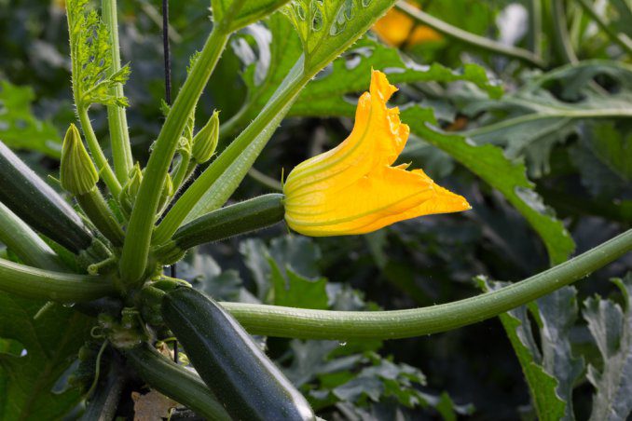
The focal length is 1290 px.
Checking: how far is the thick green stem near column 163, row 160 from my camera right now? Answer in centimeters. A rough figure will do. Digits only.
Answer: 81
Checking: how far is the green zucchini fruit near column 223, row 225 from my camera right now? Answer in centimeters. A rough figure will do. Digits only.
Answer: 89
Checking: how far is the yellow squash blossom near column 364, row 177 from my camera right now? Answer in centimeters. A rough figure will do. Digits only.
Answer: 86
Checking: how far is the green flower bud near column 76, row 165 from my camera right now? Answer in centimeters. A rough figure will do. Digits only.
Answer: 86
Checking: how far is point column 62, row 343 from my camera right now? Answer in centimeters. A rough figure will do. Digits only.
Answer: 100
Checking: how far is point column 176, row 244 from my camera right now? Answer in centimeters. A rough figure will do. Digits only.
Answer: 90
